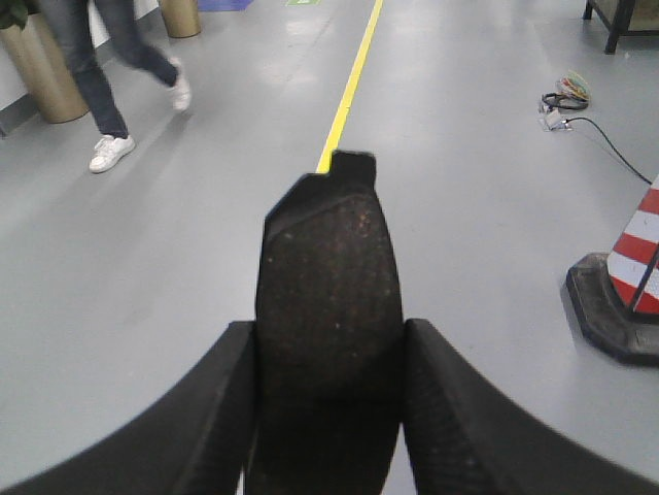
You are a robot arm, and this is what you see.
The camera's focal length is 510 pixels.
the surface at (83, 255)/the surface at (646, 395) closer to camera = The surface at (646, 395)
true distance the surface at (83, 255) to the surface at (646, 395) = 1.73 metres
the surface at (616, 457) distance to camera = 1.11 metres
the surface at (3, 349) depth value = 1.46 metres
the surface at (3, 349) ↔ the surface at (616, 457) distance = 1.60 metres
